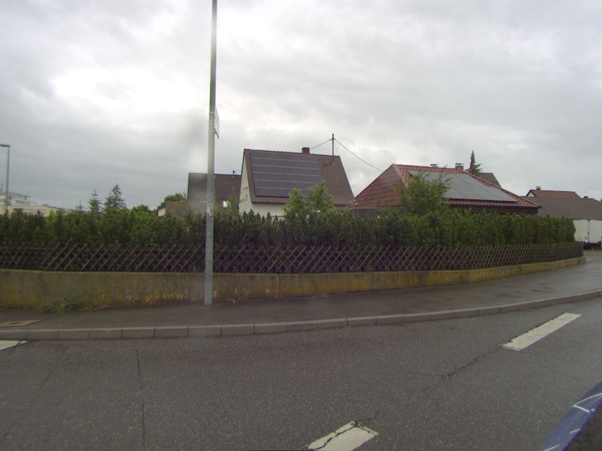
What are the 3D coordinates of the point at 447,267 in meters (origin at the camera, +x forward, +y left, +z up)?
(9.76, -3.76, -1.04)

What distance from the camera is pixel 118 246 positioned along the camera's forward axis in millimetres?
7696

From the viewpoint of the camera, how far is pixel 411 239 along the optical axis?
9.04 m

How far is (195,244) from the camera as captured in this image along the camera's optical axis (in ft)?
26.8

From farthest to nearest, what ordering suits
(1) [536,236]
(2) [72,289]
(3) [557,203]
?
(3) [557,203] > (1) [536,236] > (2) [72,289]

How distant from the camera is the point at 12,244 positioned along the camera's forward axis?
26.7 ft

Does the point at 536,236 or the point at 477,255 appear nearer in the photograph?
the point at 477,255

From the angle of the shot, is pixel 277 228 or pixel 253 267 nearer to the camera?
pixel 253 267

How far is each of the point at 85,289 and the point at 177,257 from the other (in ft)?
6.29

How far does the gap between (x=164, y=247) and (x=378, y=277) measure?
4725mm

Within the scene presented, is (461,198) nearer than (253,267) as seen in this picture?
No

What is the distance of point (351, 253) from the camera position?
28.5 ft

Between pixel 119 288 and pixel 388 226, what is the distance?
6.13 m

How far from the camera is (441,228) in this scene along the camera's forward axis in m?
9.64

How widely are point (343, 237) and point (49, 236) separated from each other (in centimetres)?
655

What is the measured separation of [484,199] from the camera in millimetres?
19319

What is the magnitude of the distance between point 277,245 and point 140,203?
35.3m

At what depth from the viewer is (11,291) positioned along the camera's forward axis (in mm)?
7772

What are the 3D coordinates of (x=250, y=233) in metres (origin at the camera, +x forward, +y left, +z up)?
(8.06, 1.11, -0.17)

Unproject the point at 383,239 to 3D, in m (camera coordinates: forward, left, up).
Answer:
(8.92, -1.96, -0.33)

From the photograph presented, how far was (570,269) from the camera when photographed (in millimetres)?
12328

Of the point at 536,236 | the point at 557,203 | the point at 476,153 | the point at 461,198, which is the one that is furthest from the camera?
the point at 476,153

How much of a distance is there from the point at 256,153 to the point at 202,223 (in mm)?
25888
